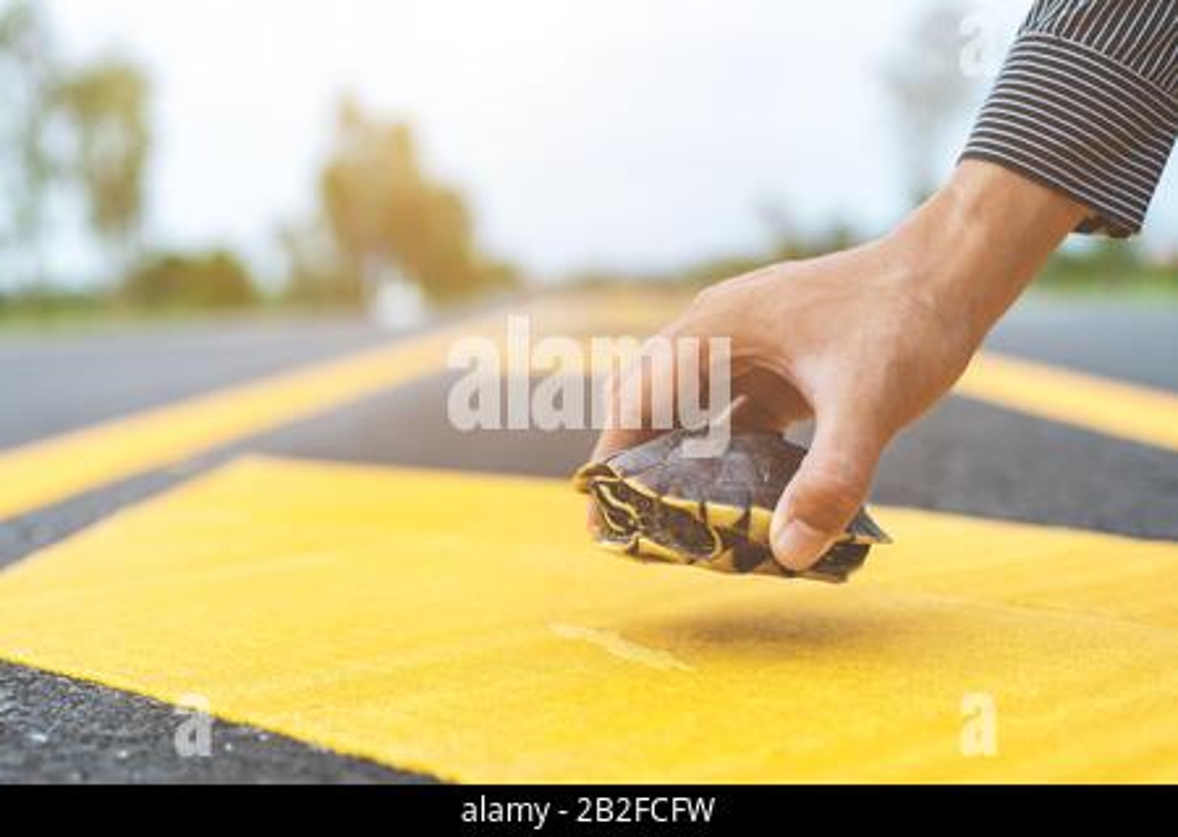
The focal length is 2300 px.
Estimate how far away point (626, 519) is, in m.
0.89
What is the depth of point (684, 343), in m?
0.88
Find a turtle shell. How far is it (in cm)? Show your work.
Pixel: (710, 506)
Opposite edges: (577, 482), (888, 540)
Apparent span = sqrt((888 - 577)^2 + (540 - 482)^2) = 316 px
Real span: about 12.0 cm
Distance = focal length * real span / apparent span = 2300 * 12.0 / 316 = 87.3 cm
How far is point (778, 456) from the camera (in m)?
0.89
